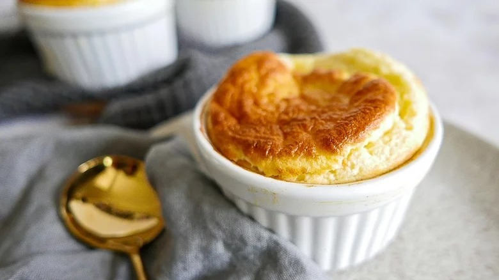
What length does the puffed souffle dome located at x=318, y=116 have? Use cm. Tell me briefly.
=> Looks like 8.2 centimetres.
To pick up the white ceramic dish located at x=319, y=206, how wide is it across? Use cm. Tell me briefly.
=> Best guess: 9.3 centimetres.
